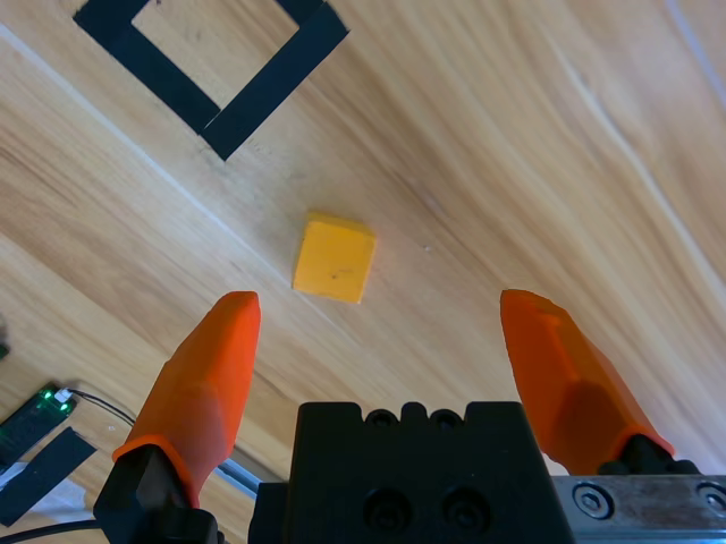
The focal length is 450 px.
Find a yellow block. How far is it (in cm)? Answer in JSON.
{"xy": [336, 252], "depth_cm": 24.3}
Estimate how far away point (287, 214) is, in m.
0.272
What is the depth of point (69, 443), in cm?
29.6
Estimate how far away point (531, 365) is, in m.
0.130
